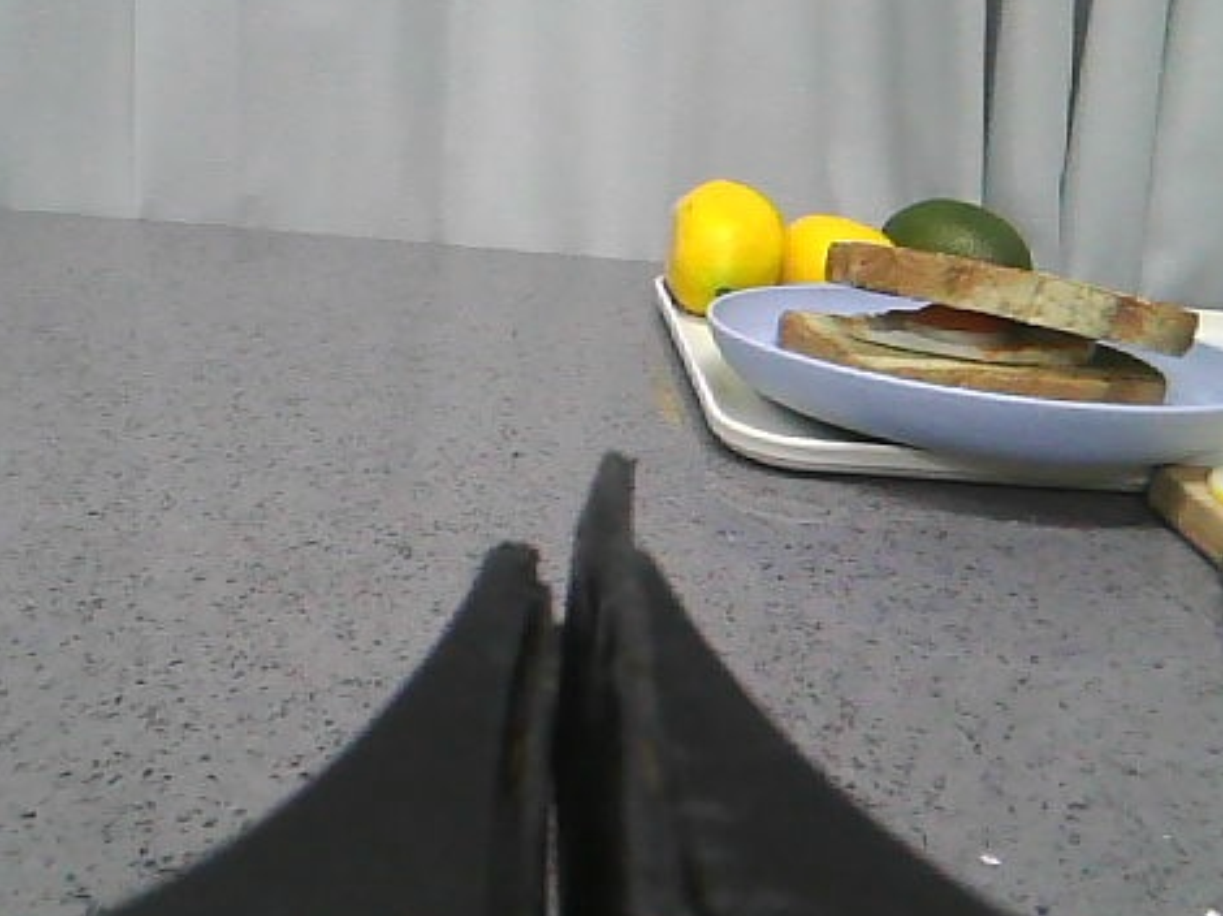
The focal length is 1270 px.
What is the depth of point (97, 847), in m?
0.25
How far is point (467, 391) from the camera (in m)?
0.53
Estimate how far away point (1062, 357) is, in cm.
50.4
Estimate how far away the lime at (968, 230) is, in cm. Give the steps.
Physical span ≈ 7.0 cm
Opposite edges: (890, 216), (1023, 241)
Span in the image = sqrt((1023 - 890)^2 + (241 - 216)^2) = 135 px
Distance from the camera = focal length * physical span / span in the image = 1270 * 7.0 / 135 = 65.9 cm
